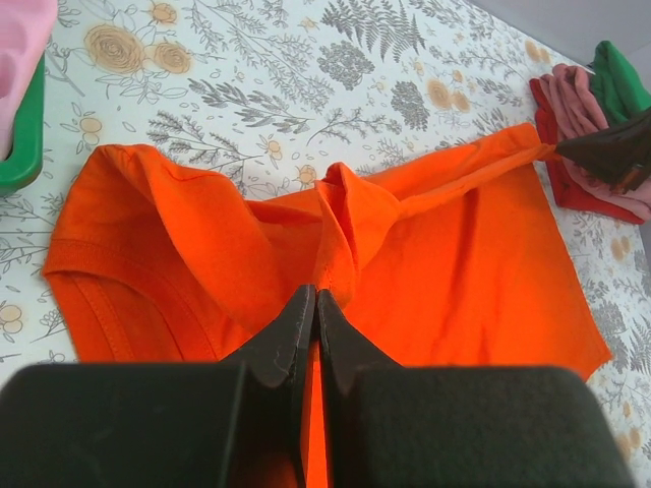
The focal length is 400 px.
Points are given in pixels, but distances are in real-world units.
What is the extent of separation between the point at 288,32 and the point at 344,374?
1.268 ft

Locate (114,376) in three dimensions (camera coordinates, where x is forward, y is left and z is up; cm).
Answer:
(3.3, 1.7, -1.1)

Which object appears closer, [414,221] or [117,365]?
[117,365]

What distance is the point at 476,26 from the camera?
56.9 centimetres

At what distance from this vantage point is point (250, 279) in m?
0.214

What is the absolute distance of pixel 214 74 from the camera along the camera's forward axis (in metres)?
0.327

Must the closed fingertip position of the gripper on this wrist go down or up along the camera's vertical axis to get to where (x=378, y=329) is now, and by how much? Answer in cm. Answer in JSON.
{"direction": "down", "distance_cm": 5.5}

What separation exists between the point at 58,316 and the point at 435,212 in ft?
1.149

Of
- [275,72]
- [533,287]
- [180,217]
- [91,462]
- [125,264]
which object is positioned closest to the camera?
[91,462]

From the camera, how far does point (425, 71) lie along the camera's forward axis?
481mm

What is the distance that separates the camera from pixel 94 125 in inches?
10.62

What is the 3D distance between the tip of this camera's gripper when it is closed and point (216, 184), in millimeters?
124

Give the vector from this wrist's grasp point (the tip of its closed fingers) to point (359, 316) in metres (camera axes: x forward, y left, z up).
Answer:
(0.197, -0.038, -0.042)

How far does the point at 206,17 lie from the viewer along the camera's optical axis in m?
0.336

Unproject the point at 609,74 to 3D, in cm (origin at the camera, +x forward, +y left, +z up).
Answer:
(55.5, -41.2, 24.4)

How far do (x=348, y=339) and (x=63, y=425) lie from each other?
0.069m

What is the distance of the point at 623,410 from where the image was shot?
55.1cm

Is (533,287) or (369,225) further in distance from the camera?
(533,287)

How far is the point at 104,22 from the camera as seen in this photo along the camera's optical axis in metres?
0.289

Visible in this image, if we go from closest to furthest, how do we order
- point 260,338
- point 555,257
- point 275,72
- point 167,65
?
point 260,338, point 167,65, point 275,72, point 555,257

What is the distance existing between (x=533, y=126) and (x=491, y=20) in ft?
0.584

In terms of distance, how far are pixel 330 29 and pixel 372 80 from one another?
0.068 m

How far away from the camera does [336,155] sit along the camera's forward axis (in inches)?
14.85

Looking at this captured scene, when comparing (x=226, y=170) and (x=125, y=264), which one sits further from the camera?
(x=226, y=170)

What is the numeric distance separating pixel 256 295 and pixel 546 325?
432mm

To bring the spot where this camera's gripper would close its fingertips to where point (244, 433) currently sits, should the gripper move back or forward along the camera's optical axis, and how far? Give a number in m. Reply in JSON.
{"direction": "back", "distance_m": 0.114}

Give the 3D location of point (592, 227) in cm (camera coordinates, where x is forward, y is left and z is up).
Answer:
(62.1, -43.3, 3.2)
